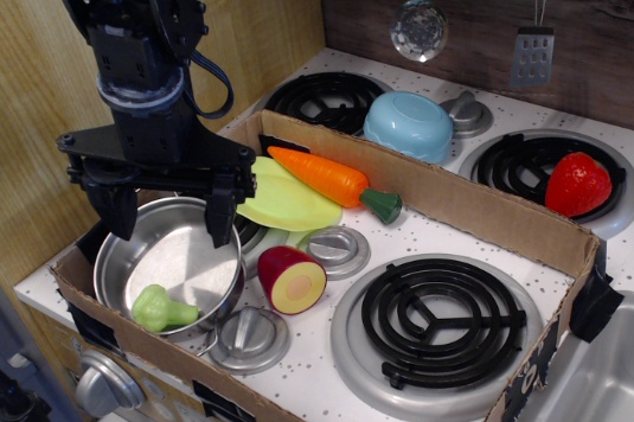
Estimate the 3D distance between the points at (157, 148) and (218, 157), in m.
0.032
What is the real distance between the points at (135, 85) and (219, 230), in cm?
10.0
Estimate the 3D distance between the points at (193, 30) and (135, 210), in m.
0.136
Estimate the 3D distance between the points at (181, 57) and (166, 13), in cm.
2.8
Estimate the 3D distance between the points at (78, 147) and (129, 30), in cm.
9.0
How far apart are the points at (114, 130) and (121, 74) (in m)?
0.062
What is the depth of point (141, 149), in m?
0.364
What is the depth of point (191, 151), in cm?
37.9
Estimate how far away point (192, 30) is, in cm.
33.5
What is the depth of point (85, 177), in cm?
38.2
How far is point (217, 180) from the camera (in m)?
0.387
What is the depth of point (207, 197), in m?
0.385
